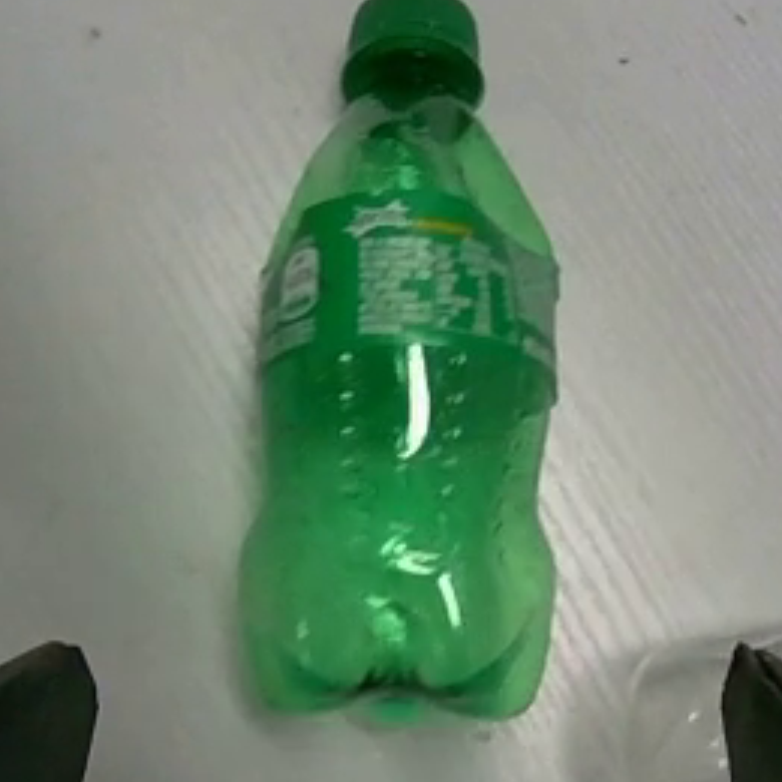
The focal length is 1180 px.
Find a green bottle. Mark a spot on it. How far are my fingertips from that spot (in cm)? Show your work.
Where the fingertips would meet: pixel (404, 679), depth ~ 14.9 cm
Green bottle: pixel (398, 566), depth ~ 21.5 cm
Forward = object depth - fingertip depth = 21.5 - 14.9 = 6.6 cm
Right of the fingertips ~ -0.4 cm
Down from the fingertips ~ -1.3 cm
Distance = sqrt(forward**2 + right**2 + down**2) = sqrt(6.6**2 + (-0.4)**2 + (-1.3)**2) = 6.7 cm
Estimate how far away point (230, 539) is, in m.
0.268
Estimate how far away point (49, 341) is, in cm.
26.9
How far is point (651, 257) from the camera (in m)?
0.286
